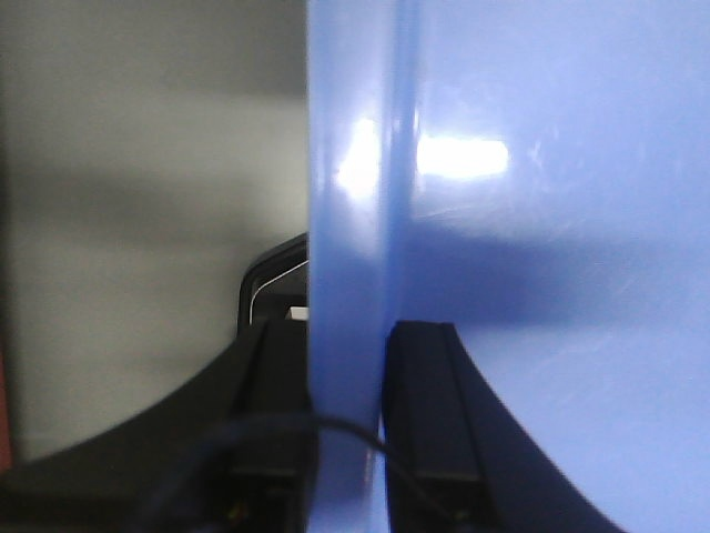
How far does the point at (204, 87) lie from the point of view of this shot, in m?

The point at (204, 87) sits 0.958 metres from the camera.

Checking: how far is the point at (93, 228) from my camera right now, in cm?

The z-distance from the camera to the point at (93, 228) is 99.5 centimetres.

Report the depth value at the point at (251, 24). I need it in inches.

From the lens, the point at (251, 24) is about 37.7 inches away.

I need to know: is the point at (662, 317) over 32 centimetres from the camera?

no

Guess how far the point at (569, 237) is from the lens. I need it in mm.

In camera coordinates, the point at (569, 237) has a depth of 132 millimetres.

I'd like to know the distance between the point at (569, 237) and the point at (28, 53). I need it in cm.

Between the point at (569, 237) and the point at (28, 53), the distance is 109.4 centimetres.

